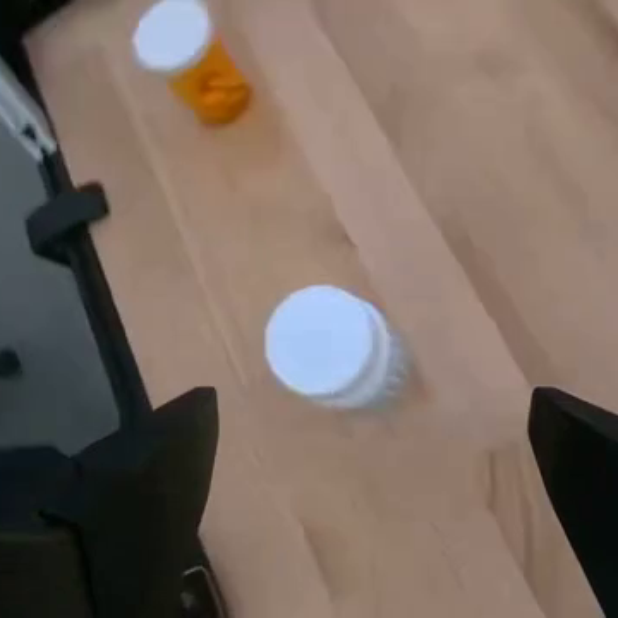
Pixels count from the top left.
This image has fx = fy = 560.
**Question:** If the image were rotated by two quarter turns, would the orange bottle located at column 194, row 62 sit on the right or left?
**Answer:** Right

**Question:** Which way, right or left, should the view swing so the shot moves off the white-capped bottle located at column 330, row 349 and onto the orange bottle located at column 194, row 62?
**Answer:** Left

